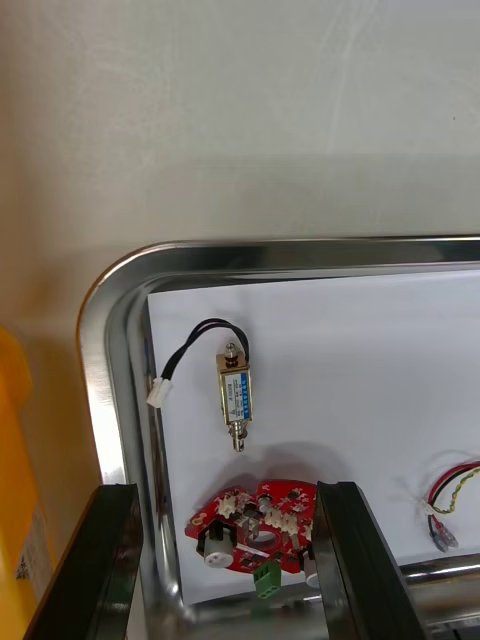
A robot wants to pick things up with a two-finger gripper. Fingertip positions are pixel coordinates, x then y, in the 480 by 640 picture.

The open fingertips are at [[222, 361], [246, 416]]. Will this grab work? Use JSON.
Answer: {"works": false, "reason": "too_narrow"}

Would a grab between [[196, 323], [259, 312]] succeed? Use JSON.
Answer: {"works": false, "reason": "misses"}

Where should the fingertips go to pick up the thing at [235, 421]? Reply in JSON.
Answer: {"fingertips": [[194, 393], [270, 386]]}

